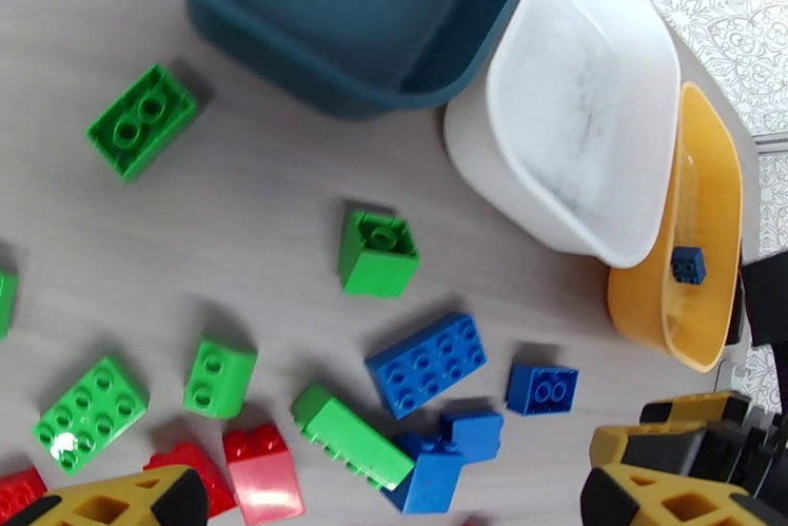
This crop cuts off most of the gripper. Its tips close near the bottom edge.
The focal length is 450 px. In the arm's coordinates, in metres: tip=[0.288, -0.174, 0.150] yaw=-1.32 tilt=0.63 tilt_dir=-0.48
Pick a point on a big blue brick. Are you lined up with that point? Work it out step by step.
Big blue brick: pixel (414, 370)
Where the gripper would land if lowered vertically: (259, 380)
Error right in the picture ≈ 0.077 m
Error up in the picture ≈ 0.004 m
Picture right, in the arm's axes = (cos(yaw), sin(yaw)) = (cos(-1.32), sin(-1.32)) = (0.248, -0.969)
Picture up, in the arm's axes = (-sin(yaw), cos(yaw)) = (0.969, 0.248)
Move = error right × picture right + error up × picture up = 0.077 × (0.248, -0.969) + 0.004 × (0.969, 0.248) = (0.023, -0.074) m
New position = tip + move = (0.288, -0.174) + (0.023, -0.074) = (0.311, -0.248) m
Length of the move = √(0.023² + (-0.074)²) = 0.077 m
Lined up (within 0.02 m)? 0.077 ≥ 0.02, so no
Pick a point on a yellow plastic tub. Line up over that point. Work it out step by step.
Yellow plastic tub: pixel (677, 318)
Where the gripper would land if lowered vertically: (259, 380)
Error right in the picture ≈ 0.396 m
Error up in the picture ≈ 0.016 m
Picture right, in the arm's axes = (cos(yaw), sin(yaw)) = (cos(-1.32), sin(-1.32)) = (0.248, -0.969)
Picture up, in the arm's axes = (-sin(yaw), cos(yaw)) = (0.969, 0.248)
Move = error right × picture right + error up × picture up = 0.396 × (0.248, -0.969) + 0.016 × (0.969, 0.248) = (0.114, -0.380) m
New position = tip + move = (0.288, -0.174) + (0.114, -0.380) = (0.402, -0.554) m
Length of the move = √(0.114² + (-0.380)²) = 0.397 m
Lined up already (within 0.02 m)? 0.397 ≥ 0.02, so no
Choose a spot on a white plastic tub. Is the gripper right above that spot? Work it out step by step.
White plastic tub: pixel (560, 134)
Where the gripper would land if lowered vertically: (259, 380)
Error right in the picture ≈ 0.210 m
Error up in the picture ≈ 0.161 m
Picture right, in the arm's axes = (cos(yaw), sin(yaw)) = (cos(-1.32), sin(-1.32)) = (0.248, -0.969)
Picture up, in the arm's axes = (-sin(yaw), cos(yaw)) = (0.969, 0.248)
Move = error right × picture right + error up × picture up = 0.210 × (0.248, -0.969) + 0.161 × (0.969, 0.248) = (0.208, -0.164) m
New position = tip + move = (0.288, -0.174) + (0.208, -0.164) = (0.496, -0.338) m
Length of the move = √(0.208² + (-0.164)²) = 0.265 m
Lined up (within 0.02 m)? 0.265 ≥ 0.02, so no
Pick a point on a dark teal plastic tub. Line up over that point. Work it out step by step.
Dark teal plastic tub: pixel (356, 47)
Where the gripper would land if lowered vertically: (259, 380)
Error right in the picture ≈ 0.047 m
Error up in the picture ≈ 0.185 m
Picture right, in the arm's axes = (cos(yaw), sin(yaw)) = (cos(-1.32), sin(-1.32)) = (0.248, -0.969)
Picture up, in the arm's axes = (-sin(yaw), cos(yaw)) = (0.969, 0.248)
Move = error right × picture right + error up × picture up = 0.047 × (0.248, -0.969) + 0.185 × (0.969, 0.248) = (0.191, 0.000) m
New position = tip + move = (0.288, -0.174) + (0.191, 0.000) = (0.479, -0.174) m
Length of the move = √(0.191² + 0.000²) = 0.191 m
Lined up already (within 0.02 m)? 0.191 ≥ 0.02, so no
